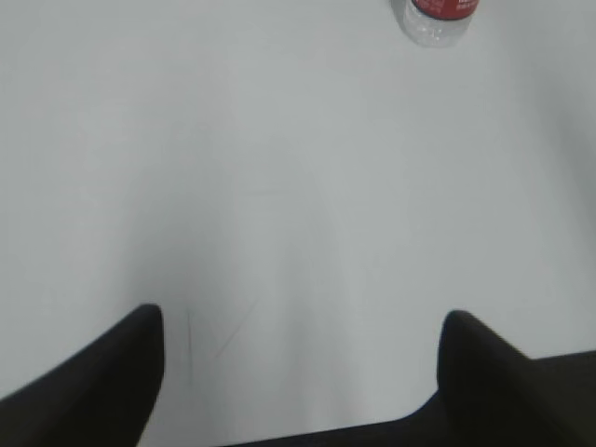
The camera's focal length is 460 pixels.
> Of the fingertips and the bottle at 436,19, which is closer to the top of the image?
the bottle at 436,19
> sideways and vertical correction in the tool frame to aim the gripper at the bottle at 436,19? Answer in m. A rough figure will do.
0.11 m to the right, 0.08 m up
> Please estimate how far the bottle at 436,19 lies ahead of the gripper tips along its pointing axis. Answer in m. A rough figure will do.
~0.31 m
